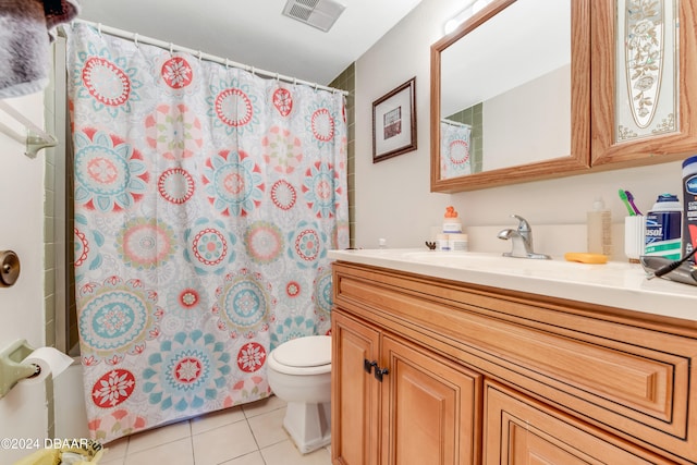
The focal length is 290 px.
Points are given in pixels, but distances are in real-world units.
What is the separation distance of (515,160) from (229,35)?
65.4 inches

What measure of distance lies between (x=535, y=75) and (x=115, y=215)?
1.82m

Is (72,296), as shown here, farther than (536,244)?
Yes

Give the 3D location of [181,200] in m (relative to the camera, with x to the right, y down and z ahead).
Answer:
(-0.87, -0.16, 1.52)

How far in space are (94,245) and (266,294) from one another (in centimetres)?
83

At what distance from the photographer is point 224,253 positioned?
1613 mm

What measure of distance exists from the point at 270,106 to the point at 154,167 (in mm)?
725

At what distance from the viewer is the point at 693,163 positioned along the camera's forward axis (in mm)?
572

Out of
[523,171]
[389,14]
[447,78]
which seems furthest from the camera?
[389,14]

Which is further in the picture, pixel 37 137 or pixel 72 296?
pixel 72 296

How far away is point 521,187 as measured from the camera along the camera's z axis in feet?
3.51

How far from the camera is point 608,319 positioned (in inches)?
17.0

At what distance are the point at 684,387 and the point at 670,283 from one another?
165 mm

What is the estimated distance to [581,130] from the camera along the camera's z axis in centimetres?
84

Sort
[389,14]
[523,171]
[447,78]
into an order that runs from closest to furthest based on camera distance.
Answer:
1. [523,171]
2. [447,78]
3. [389,14]

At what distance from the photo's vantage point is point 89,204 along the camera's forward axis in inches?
52.4

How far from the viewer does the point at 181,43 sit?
1751mm

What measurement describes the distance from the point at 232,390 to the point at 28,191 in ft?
4.20

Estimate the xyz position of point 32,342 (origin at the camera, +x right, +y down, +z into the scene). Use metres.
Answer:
(-1.13, 0.39, 1.05)

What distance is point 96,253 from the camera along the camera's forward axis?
4.40ft

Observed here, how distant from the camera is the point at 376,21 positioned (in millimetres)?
1581

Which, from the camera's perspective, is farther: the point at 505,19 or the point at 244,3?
the point at 244,3

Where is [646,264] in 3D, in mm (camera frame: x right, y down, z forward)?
(567, 60, 560)
